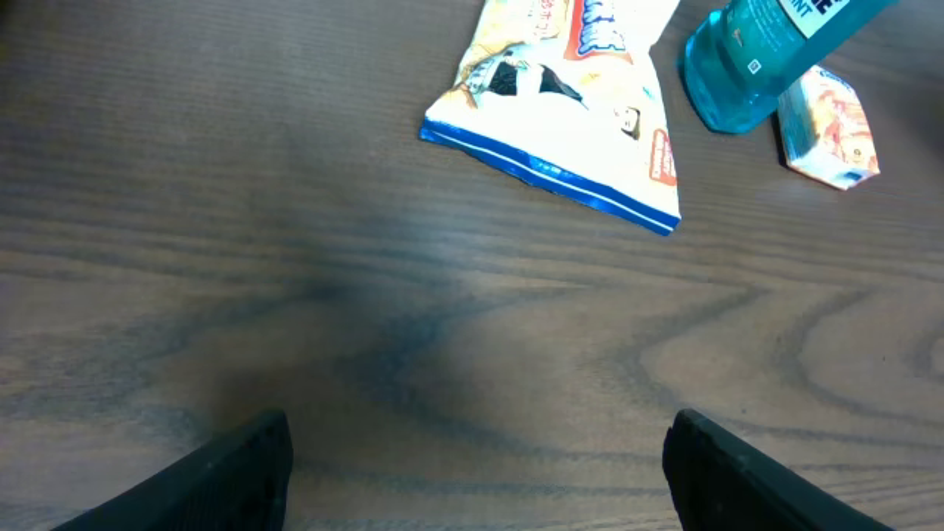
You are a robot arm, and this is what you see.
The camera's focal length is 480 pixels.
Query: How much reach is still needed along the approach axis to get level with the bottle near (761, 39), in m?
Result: around 0.215 meters
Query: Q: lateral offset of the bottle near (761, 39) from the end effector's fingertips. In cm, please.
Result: 15.6 centimeters to the right
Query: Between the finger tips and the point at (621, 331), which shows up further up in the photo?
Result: the point at (621, 331)
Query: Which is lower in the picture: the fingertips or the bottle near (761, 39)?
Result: the fingertips
